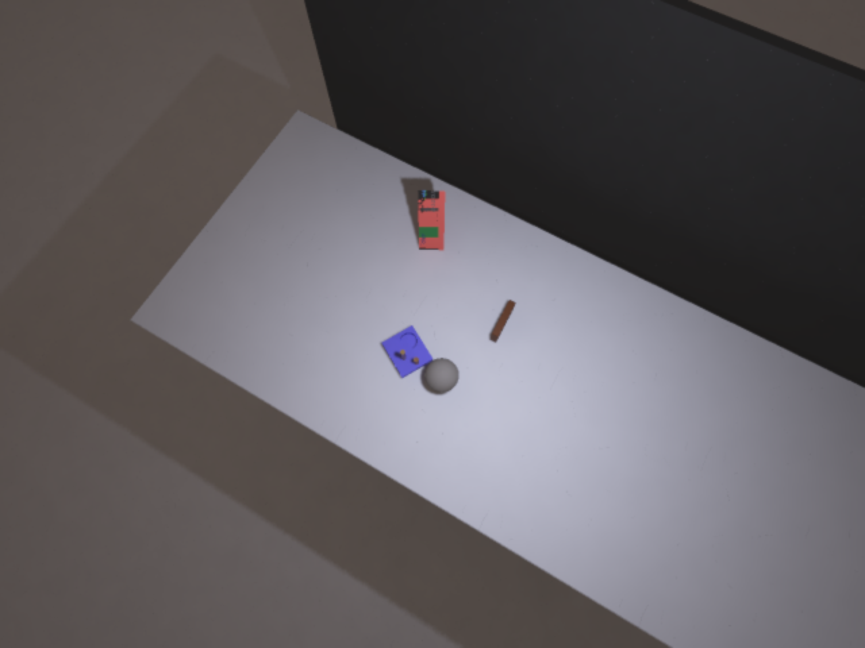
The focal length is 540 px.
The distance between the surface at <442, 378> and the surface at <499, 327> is 0.157 m.
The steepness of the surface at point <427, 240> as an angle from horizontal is 66 deg.
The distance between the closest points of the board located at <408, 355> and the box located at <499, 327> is 0.123 m.
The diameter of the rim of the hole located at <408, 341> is 0.036 m.
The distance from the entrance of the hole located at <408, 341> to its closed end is 0.010 m.
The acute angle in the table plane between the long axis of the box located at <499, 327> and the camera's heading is 29 deg.
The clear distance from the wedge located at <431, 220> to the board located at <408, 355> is 0.176 m.
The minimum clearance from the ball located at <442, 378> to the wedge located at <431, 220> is 0.253 m.
